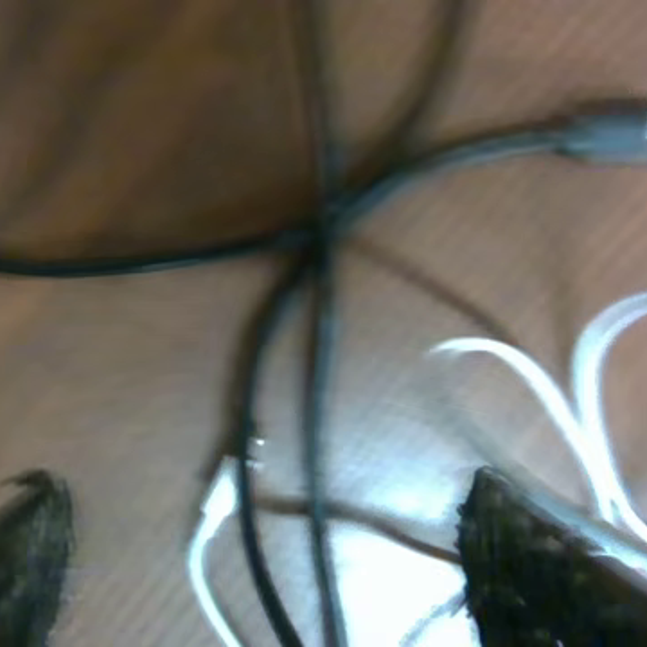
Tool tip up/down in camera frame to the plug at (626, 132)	Up
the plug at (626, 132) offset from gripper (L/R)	9.2 centimeters right
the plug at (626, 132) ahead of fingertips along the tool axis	7.8 centimeters
